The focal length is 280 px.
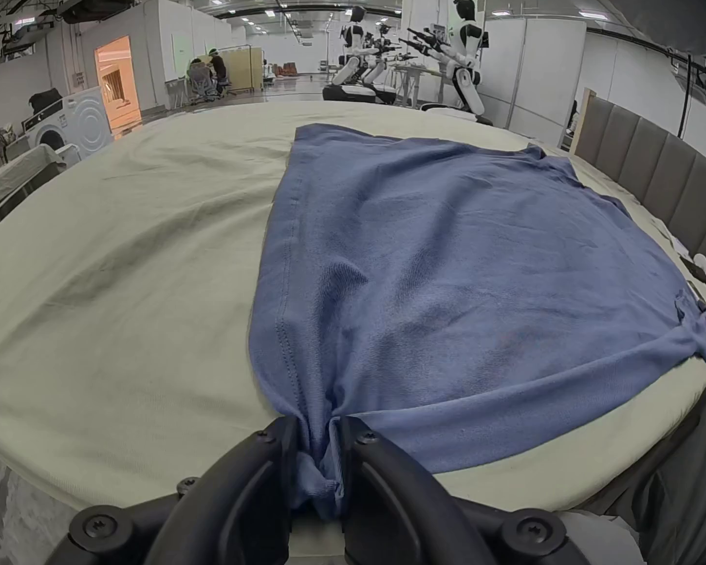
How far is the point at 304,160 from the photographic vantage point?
30.9 centimetres

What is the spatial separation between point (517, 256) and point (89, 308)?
34.7 cm

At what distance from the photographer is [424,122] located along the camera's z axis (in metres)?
0.680

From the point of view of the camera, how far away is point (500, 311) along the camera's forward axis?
17.0 cm

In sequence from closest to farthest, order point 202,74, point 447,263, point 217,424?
point 217,424
point 447,263
point 202,74

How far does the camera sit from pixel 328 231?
0.202m

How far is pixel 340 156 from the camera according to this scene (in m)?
0.322

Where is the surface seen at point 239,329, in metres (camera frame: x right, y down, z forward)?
(-0.062, 0.026, 0.140)

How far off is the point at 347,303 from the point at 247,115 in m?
0.748

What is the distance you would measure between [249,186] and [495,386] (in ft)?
0.905

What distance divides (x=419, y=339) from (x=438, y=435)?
0.051 meters

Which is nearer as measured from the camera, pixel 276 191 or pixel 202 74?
pixel 276 191

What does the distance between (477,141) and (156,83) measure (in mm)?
7511

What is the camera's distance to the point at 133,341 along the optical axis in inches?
4.90

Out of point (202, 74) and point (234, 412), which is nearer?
point (234, 412)

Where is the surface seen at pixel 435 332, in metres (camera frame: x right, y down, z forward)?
(0.045, 0.026, 0.145)

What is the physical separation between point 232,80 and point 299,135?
8004 millimetres

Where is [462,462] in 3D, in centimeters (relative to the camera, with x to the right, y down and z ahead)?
(5.1, 7.8, 10.0)

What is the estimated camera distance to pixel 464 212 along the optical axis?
0.259 metres

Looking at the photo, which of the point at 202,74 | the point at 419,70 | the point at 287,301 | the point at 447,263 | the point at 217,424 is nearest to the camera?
the point at 217,424

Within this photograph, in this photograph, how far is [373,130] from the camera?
51.0cm

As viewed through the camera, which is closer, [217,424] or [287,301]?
[217,424]

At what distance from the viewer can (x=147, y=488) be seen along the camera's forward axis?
7.4 centimetres
